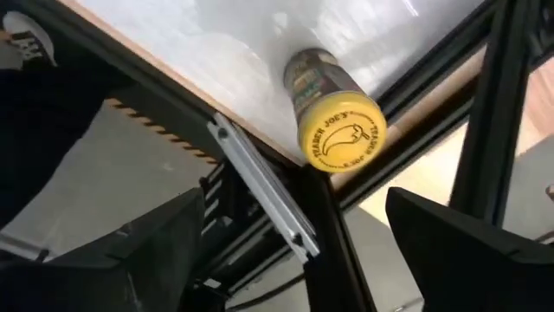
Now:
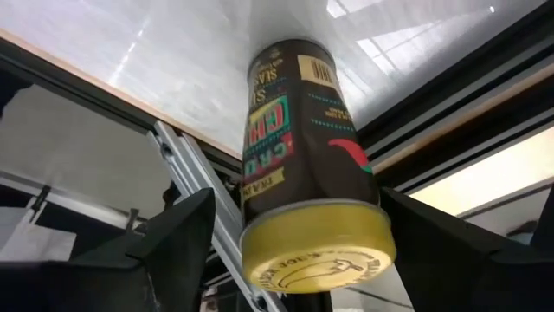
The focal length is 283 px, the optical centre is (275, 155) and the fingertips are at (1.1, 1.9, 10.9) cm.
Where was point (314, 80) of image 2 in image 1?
[329, 62]
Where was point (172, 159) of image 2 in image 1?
[227, 141]
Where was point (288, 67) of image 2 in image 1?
[313, 58]
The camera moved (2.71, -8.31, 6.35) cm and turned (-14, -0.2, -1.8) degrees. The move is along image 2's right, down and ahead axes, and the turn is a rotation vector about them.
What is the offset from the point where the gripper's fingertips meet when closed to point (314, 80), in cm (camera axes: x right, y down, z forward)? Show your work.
In image 1: (329, 62)
Lens distortion: small
Without the rotation = (329, 62) rotated by (14, 0.2, 1.8) degrees = (341, -21)
Shift in y = -21 - 80 = -101 px
Pixels from centre = -21 - 155 = -176 px
Depth = (focal length · move down - pixels from centre · move ahead) / shift = (283 · (-8.31) - (-176) · 6.35) / (-101) = (-2351.73 - (-1117.6)) / (-101) = -1234.13 / (-101) = 12.2 cm
Right of the camera = (x - centre x) · depth / focal length = (314 - 275) · 12.2 / 283 = 1.7 cm
Down from the camera = (y - centre y) · depth / focal length = (80 - 155) · 12.2 / 283 = -3.2 cm
Offset = (right, down, depth) - fingertips = (1.7, -3.2, 12.2) - (1.1, 1.9, 10.9) = (0.6, -5.1, 1.3) cm
If I closed now, would that point be between the fingertips? no
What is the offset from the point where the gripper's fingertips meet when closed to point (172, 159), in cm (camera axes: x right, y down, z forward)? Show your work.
In image 1: (227, 141)
Lens distortion: small
Without the rotation = (227, 141) rotated by (14, 0.2, 1.8) degrees = (228, 68)
Shift in y = 68 - 159 = -91 px
Pixels from centre = 68 - 155 = -87 px
Depth = (focal length · move down - pixels from centre · move ahead) / shift = (283 · (-8.31) - (-87) · 6.35) / (-91) = (-2351.73 - (-552.45)) / (-91) = -1799.28 / (-91) = 19.8 cm
Right of the camera = (x - centre x) · depth / focal length = (172 - 275) · 19.8 / 283 = -7.2 cm
Down from the camera = (y - centre y) · depth / focal length = (159 - 155) · 19.8 / 283 = 0.3 cm
Offset = (right, down, depth) - fingertips = (-7.2, 0.3, 19.8) - (1.1, 1.9, 10.9) = (-8.3, -1.6, 8.9) cm
If I closed now, would that point be between the fingertips? no
